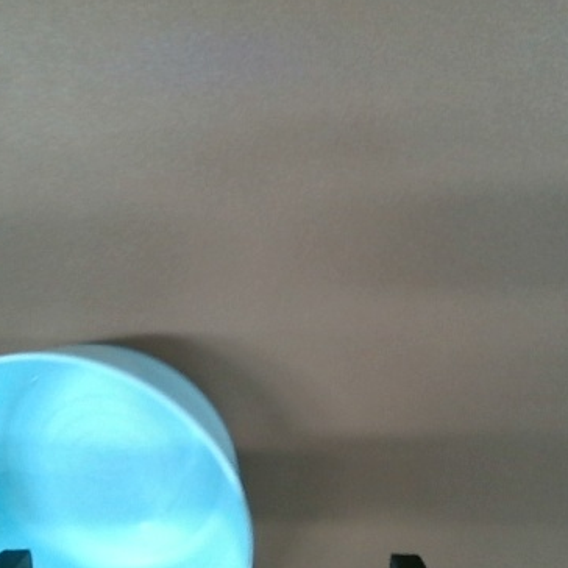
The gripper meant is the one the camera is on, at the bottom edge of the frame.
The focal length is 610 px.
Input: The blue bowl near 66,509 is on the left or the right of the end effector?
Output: left
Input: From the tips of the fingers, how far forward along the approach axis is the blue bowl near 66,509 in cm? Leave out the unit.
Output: 6.8
